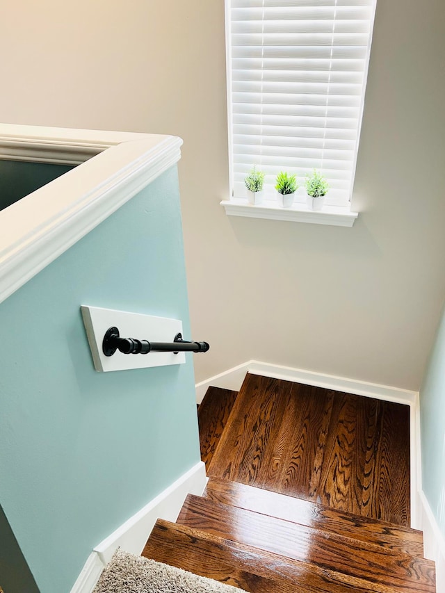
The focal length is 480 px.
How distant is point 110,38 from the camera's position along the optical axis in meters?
2.29

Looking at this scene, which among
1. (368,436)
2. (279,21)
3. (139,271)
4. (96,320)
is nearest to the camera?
(96,320)

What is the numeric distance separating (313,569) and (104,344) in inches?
41.8

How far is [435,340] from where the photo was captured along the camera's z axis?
245 centimetres

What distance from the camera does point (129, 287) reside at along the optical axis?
4.02 ft

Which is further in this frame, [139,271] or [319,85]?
[319,85]

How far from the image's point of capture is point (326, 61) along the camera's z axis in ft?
6.79

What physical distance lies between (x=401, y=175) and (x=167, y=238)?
1.29m

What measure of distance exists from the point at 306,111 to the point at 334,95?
0.14 meters

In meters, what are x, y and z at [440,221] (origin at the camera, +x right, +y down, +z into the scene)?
(1.01, -0.35, 2.22)

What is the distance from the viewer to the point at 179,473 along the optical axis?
1.83 meters

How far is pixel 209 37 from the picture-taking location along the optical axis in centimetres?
215

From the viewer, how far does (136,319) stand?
1.26 metres

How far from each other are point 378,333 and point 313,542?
1218 millimetres

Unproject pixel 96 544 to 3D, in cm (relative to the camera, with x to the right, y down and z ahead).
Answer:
(-34, 66, 127)

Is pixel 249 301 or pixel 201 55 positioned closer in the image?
pixel 201 55

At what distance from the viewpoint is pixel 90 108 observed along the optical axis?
2.52 m

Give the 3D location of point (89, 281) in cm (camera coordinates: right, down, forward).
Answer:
(-29, -3, 103)

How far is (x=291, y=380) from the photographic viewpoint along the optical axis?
300 centimetres

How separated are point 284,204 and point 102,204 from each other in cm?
152

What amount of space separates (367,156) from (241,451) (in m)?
1.62

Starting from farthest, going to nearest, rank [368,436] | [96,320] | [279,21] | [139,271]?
1. [368,436]
2. [279,21]
3. [139,271]
4. [96,320]

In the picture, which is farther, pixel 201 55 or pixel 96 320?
pixel 201 55
